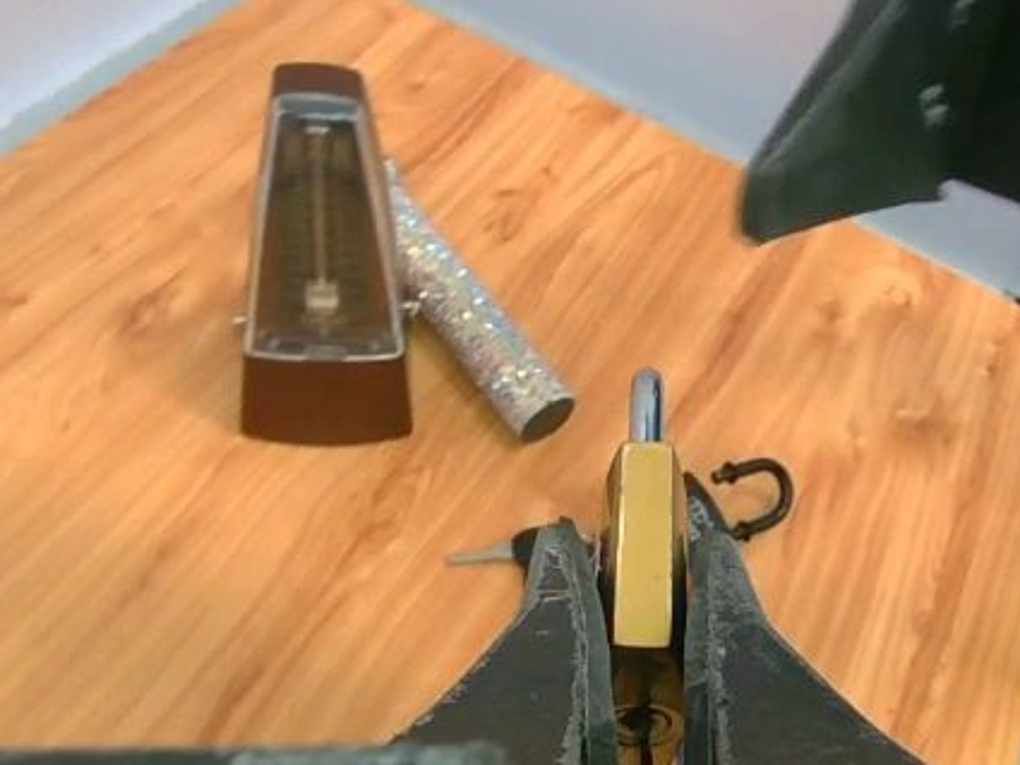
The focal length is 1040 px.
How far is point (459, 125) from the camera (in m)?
0.754
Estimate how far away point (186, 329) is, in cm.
59.8
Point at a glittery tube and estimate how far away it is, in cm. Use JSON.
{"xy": [500, 360], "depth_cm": 59.5}
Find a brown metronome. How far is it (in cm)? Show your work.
Location: (325, 322)
Edge pixels: (250, 255), (392, 255)
Span in pixels = 392 - 250 = 142 px
True span ~ 6.6 cm
Depth = focal length * true span / span in pixels = 1040 * 6.6 / 142 = 48.3 cm
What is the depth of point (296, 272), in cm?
50.1
